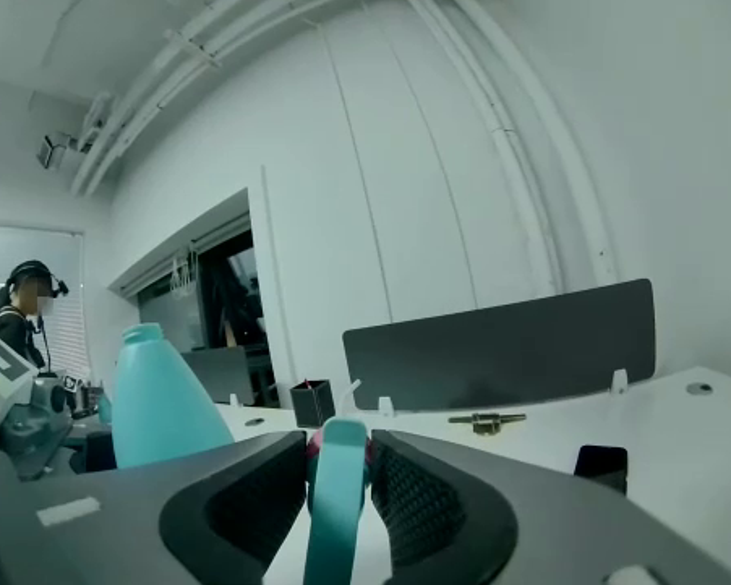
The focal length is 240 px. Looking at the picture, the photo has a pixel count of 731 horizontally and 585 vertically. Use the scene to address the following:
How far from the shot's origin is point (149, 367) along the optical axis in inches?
4.12

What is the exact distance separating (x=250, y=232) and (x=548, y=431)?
150.7cm

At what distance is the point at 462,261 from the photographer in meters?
0.797

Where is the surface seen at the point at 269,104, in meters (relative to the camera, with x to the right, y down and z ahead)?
(-0.471, -0.986, 1.042)

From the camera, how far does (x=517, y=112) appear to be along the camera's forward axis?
70.2 cm

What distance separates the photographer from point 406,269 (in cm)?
85.5

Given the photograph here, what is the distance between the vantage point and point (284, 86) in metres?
1.019

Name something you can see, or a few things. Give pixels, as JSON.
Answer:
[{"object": "person", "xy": [28, 315]}]

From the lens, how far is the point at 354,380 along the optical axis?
65.2cm

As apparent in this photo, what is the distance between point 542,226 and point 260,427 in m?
1.028

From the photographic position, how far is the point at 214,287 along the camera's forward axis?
152.0 centimetres

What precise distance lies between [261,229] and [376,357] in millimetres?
771

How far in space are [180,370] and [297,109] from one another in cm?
128.5

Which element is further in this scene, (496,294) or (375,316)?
(375,316)

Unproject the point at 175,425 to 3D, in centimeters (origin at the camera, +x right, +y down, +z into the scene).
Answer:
(-10.2, 7.3, 10.0)

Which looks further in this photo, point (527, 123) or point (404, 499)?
point (527, 123)

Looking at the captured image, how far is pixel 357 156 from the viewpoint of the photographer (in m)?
0.906

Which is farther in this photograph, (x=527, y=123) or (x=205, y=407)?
(x=527, y=123)
